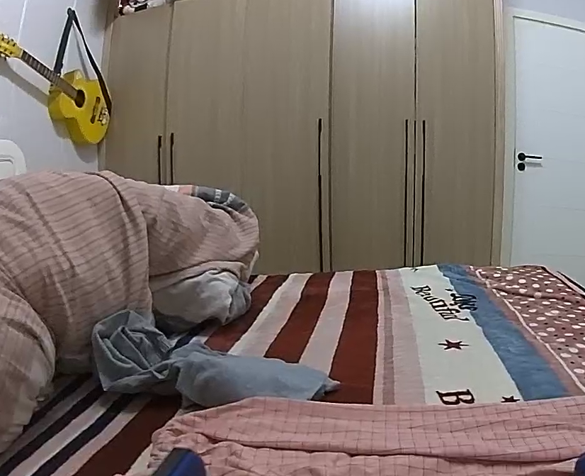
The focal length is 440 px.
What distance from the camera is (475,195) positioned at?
2.051m

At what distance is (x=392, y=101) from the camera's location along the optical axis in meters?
2.048

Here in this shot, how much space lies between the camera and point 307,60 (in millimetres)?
2082

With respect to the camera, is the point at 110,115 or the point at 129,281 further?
the point at 110,115

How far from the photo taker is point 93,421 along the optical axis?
587 millimetres

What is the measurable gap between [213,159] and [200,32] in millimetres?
720

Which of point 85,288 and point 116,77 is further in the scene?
point 116,77

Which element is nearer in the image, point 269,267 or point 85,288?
point 85,288

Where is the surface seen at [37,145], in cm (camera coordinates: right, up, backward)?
(-123.6, 49.0, -179.5)

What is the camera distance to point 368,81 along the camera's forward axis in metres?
2.052

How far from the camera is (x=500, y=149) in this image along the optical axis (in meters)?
2.005

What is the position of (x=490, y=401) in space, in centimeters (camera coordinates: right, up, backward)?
(26.8, -22.1, -51.9)

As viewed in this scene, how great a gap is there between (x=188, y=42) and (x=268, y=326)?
6.031 ft

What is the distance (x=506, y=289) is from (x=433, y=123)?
1.206 m

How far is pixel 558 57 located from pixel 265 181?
82.17 inches

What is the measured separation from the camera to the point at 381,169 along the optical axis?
2.096 m

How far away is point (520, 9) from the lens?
234.5cm

